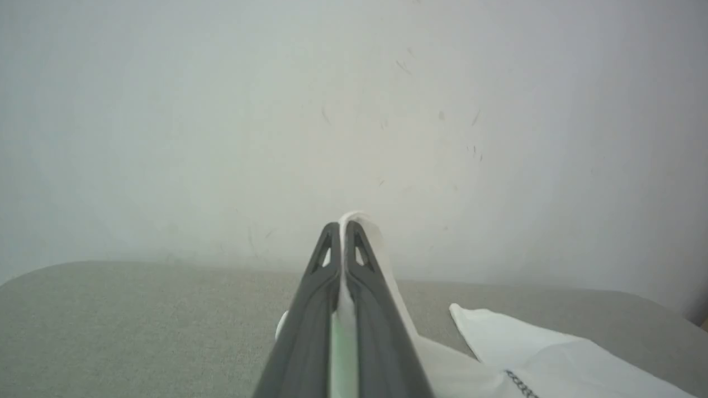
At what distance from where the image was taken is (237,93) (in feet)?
1.43

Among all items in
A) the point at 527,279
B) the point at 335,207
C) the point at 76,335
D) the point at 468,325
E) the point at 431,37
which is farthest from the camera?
the point at 527,279

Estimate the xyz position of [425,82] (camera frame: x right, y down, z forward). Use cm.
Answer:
(11.9, -19.4, 45.9)

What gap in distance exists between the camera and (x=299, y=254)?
1.849 feet

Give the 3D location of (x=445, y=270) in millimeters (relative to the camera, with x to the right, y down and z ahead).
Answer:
(200, 159, 619)

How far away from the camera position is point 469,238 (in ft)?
1.94

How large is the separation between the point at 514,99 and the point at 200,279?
57.9 centimetres

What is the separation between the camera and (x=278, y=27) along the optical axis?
15.98 inches

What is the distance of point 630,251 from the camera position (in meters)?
0.66

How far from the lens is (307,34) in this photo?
414 mm

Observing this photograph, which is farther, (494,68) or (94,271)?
(494,68)

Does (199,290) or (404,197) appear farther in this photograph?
(404,197)

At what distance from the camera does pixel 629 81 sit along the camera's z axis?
49.1 centimetres

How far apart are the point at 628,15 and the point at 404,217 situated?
0.53 meters

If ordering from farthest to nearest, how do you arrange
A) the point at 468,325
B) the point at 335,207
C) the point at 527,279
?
the point at 527,279, the point at 335,207, the point at 468,325

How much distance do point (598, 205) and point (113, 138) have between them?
37.51 inches

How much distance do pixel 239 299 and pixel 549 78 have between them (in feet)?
1.98

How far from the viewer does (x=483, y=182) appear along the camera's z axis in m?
0.54

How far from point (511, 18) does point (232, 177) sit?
1.767ft

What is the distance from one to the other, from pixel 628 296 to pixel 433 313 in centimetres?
44.3

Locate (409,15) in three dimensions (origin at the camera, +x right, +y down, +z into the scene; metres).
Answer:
(0.086, -0.284, 0.418)

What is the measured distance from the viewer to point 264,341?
0.928 feet

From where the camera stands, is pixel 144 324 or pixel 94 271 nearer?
pixel 144 324
